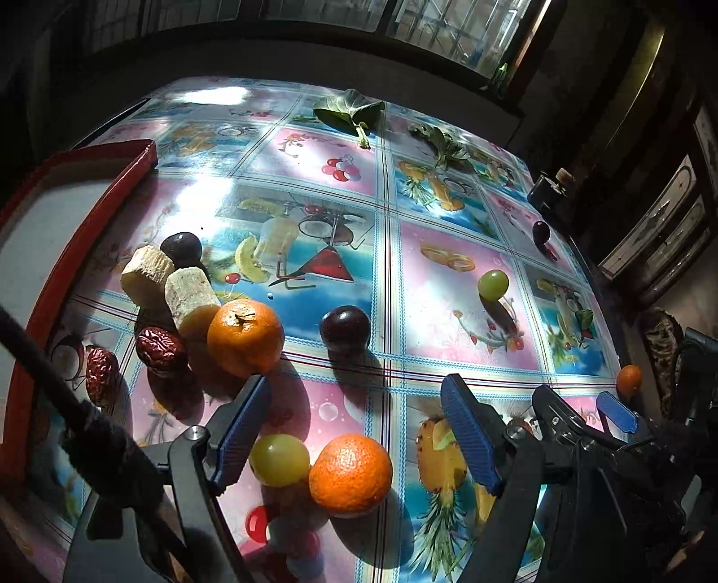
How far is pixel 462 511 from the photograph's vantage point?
0.358 ft

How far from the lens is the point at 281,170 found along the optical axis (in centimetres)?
22.7

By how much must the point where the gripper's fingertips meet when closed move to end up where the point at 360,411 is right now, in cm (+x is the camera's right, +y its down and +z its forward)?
(0.2, 1.9, 0.1)

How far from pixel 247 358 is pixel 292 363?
0.101 feet

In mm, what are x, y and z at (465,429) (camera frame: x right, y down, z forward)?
(39, 45, 86)

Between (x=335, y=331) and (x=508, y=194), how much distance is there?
1.264ft

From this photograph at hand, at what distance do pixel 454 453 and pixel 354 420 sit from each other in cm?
6.0

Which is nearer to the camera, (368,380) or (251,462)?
(251,462)

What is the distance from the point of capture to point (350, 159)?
26.9cm

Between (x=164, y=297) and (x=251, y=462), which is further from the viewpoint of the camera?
(x=164, y=297)

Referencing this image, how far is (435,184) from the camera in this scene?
11.51 inches

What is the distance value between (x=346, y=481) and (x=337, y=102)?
0.478 m

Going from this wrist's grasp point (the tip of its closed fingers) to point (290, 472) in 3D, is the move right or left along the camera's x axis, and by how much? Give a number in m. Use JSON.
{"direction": "left", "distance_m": 0.026}

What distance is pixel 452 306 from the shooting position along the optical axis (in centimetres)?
18.9

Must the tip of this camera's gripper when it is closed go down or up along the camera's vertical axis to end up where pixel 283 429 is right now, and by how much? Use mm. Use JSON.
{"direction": "down", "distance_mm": 24}

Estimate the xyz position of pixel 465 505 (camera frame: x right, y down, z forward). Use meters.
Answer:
(0.059, 0.109, 0.112)

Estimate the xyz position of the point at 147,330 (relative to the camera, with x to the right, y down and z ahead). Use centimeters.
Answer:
(-9.9, 1.3, 10.4)

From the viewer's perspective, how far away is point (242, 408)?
3.35 inches

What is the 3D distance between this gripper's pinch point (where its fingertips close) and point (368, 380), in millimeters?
15

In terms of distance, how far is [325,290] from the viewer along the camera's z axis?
0.547 ft

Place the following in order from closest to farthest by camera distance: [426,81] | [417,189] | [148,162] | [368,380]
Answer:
[368,380] < [148,162] < [417,189] < [426,81]

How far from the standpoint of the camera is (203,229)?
0.168 meters

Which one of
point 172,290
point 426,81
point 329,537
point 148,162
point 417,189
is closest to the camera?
point 329,537

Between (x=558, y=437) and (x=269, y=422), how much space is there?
0.521ft

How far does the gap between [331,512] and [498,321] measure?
0.580ft

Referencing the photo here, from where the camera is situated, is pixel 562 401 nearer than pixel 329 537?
No

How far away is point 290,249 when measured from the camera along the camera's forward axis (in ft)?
0.582
